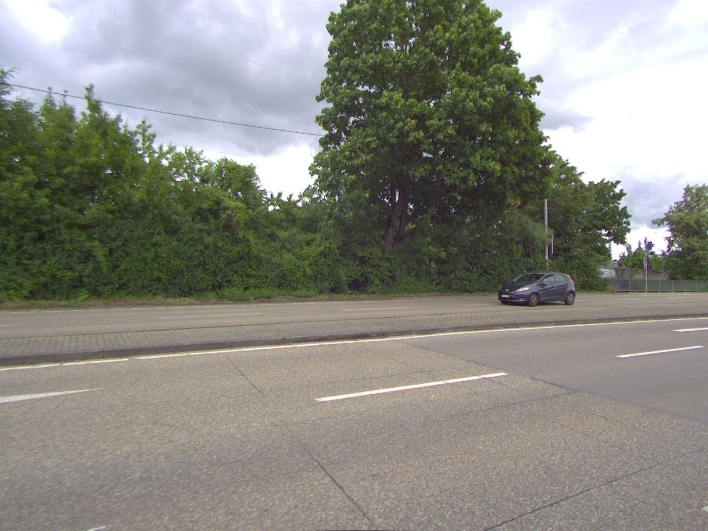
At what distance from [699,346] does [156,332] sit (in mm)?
10745

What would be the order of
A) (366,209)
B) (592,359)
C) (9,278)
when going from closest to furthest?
(592,359) < (9,278) < (366,209)

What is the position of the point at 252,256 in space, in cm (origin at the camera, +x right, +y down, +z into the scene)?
(-427, -36, 1851)

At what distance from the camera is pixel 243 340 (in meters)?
8.03

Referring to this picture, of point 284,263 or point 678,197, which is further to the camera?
point 678,197

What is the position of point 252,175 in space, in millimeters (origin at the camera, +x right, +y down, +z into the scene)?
(-4442, -3786, 19234)

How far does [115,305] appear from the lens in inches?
561

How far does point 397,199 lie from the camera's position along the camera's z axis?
23828 millimetres

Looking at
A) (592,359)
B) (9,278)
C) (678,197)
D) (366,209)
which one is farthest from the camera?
(678,197)

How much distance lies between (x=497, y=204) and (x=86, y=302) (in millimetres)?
22426

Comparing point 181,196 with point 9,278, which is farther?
point 181,196

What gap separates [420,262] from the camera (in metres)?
24.3

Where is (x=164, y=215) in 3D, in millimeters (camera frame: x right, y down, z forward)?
(-7159, -1800, 16587)

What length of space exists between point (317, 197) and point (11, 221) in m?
12.0

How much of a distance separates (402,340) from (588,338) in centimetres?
428

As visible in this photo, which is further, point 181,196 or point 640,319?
point 181,196

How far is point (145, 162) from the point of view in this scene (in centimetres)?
1647

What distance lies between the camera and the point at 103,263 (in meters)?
15.5

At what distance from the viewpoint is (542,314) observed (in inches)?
496

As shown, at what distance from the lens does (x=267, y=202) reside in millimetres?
22755

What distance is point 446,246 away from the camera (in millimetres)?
24096

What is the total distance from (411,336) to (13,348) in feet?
22.7

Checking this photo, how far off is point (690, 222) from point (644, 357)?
43.4 m
